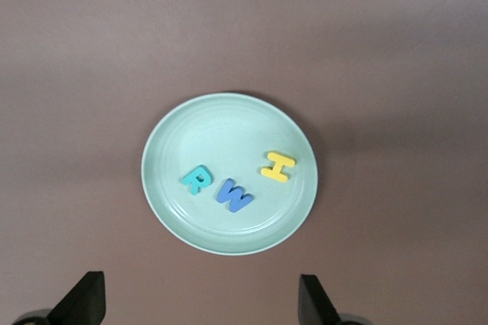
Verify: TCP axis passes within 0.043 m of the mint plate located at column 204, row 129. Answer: No
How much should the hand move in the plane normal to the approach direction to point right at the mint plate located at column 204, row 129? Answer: 0.011 m to the left, 0.086 m up
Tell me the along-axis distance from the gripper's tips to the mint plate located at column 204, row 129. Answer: 0.221 m
